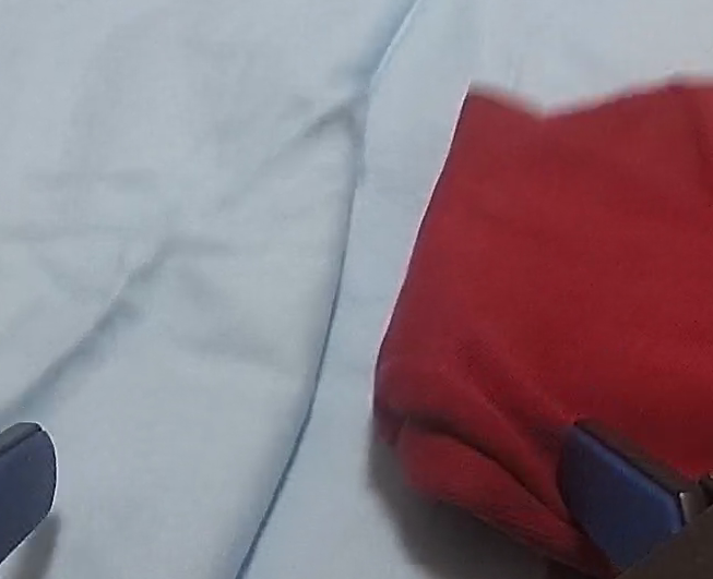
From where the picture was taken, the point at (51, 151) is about 0.274 meters away.
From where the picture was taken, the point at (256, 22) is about 0.366 meters away.
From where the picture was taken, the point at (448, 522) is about 0.164 meters away.
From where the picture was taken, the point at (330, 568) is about 0.156 meters away.
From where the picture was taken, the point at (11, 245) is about 0.225 meters away.
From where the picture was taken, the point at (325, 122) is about 0.277 meters away.
